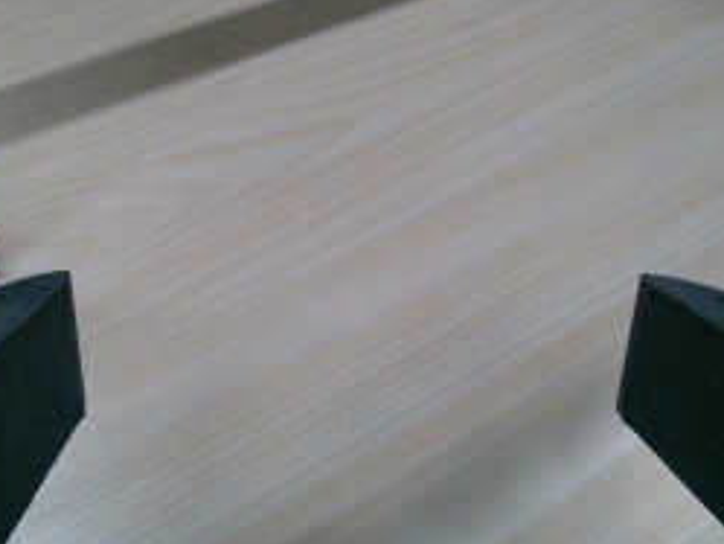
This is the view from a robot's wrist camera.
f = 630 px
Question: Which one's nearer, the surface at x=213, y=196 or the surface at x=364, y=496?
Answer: the surface at x=364, y=496

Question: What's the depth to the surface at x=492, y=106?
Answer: 0.232 metres

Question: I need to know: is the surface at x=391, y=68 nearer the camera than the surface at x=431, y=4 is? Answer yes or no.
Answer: yes

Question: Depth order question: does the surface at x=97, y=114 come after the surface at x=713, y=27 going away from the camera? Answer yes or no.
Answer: no

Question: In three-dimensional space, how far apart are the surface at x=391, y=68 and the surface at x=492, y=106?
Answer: 0.044 metres

